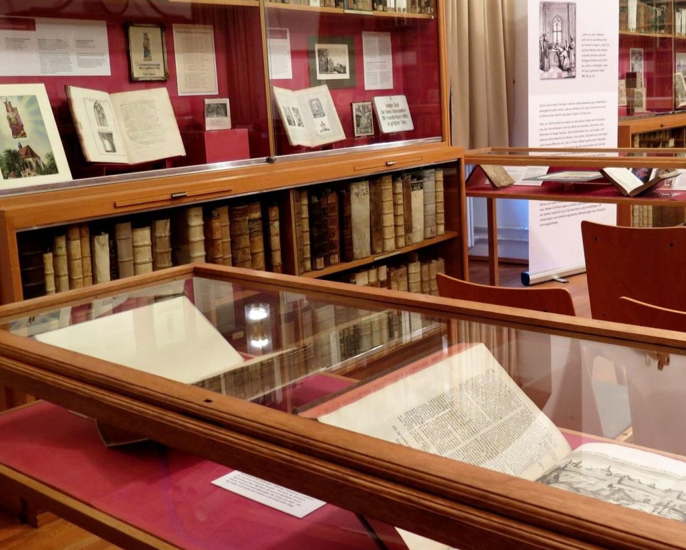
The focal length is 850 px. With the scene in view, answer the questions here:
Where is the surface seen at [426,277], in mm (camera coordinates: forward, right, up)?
(4378, 431, -15)

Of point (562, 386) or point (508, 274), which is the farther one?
point (508, 274)

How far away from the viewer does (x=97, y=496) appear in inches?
48.2

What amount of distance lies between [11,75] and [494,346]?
7.46 feet

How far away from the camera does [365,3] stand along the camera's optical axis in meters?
4.03

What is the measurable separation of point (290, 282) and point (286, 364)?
1.31 ft

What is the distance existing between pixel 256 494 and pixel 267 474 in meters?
0.31

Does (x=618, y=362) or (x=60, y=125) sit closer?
(x=618, y=362)

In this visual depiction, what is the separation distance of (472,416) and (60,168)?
220 centimetres

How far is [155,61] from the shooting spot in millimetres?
3393

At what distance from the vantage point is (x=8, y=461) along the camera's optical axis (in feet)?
4.52

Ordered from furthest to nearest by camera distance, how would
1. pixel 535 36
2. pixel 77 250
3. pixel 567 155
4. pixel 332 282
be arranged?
1. pixel 535 36
2. pixel 567 155
3. pixel 77 250
4. pixel 332 282

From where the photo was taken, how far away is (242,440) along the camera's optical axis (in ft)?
2.87

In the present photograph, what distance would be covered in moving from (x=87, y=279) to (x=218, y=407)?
2004 millimetres

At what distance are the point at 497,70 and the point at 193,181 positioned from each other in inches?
126

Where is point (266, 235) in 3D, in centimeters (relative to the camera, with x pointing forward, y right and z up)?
(346, -31, 16)

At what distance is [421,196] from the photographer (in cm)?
421

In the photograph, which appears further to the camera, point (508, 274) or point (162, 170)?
point (508, 274)

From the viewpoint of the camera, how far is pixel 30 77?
2.94 metres

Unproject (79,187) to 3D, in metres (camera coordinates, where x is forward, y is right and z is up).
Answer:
(2.81, -0.87, 0.29)

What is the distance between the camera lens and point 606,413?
1.04 m

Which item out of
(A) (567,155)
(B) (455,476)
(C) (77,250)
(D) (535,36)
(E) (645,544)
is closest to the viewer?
(E) (645,544)

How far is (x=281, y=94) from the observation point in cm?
369
